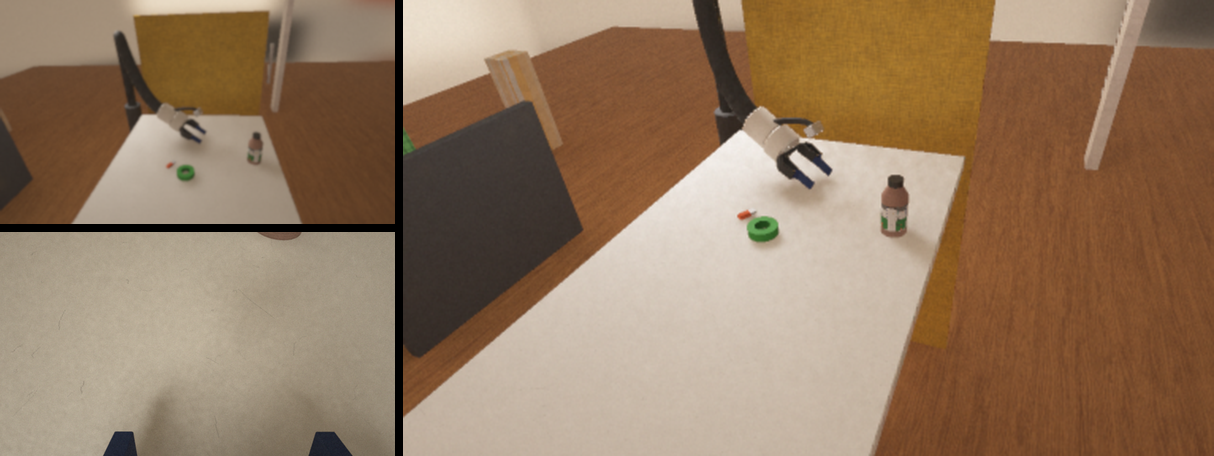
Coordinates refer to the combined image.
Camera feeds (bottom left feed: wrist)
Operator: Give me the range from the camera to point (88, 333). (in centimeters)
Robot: 14.3 cm, roughly.
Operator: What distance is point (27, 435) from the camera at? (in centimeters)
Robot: It's about 10.8 cm away.
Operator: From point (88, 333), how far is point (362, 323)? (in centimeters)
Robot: Roughly 18.7 cm in a straight line.
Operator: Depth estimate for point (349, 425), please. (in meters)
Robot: About 0.120 m from the camera.
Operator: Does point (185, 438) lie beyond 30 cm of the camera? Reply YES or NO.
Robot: NO
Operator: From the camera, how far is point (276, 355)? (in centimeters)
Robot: It's about 14.2 cm away.
